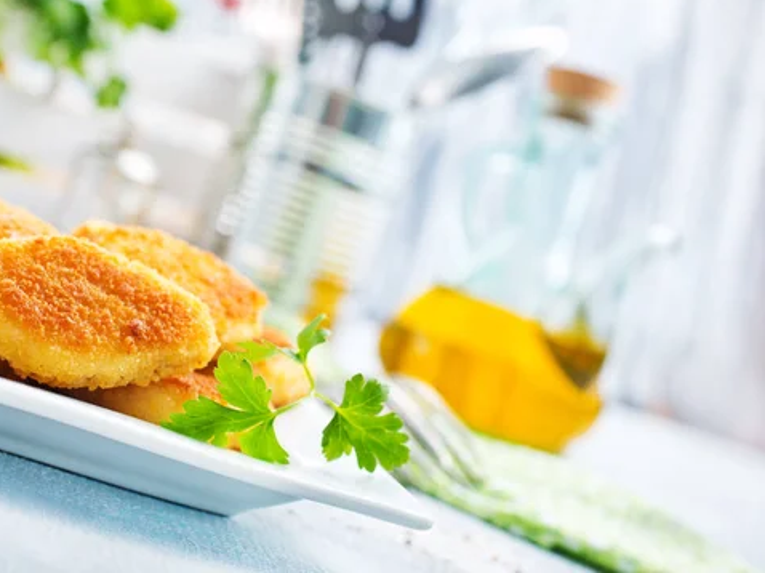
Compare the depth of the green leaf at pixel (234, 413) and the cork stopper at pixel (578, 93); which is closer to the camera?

The green leaf

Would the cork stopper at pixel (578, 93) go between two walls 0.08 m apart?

Yes

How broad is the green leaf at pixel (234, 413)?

2.9 cm

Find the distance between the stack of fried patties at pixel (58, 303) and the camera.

46.7 cm

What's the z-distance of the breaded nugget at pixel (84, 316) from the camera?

46.7 cm

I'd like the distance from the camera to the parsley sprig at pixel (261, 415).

47.4 cm

